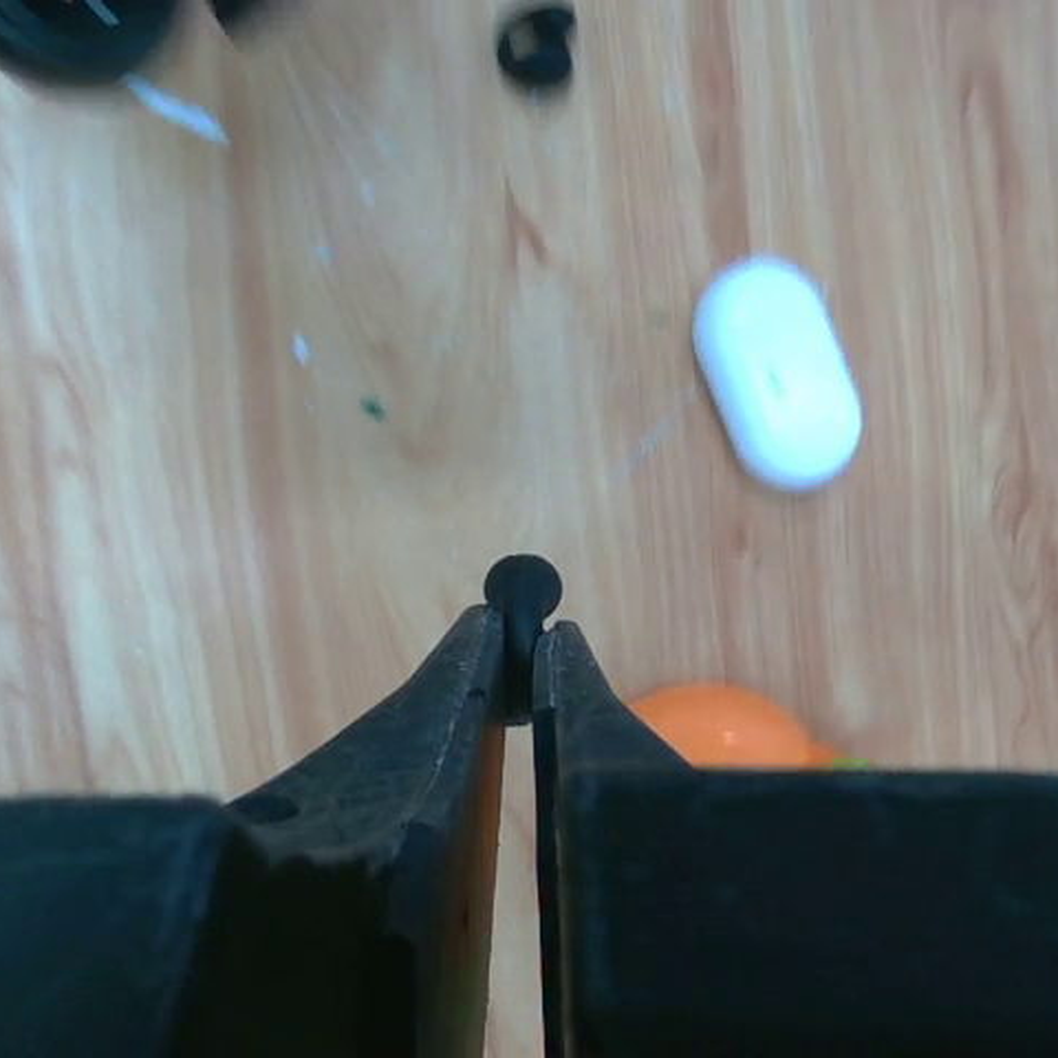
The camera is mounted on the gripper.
Q: How long is the white charging case located at (772, 362) in reality (meters)?
A: approximately 0.068 metres
Q: the white charging case located at (772, 362) broader than 0.08 metres
(Y/N)
A: N
Q: What is the depth value of the white charging case located at (772, 362) (meters)?
A: approximately 0.265 metres
